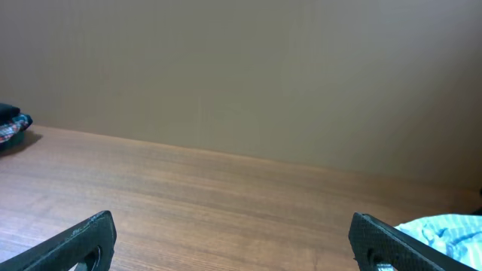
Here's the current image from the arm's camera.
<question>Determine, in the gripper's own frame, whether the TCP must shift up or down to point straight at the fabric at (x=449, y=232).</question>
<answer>Down.</answer>
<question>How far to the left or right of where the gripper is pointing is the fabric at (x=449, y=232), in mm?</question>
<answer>Right: 322 millimeters.</answer>
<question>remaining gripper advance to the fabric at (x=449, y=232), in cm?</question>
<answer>20.6 centimeters.</answer>
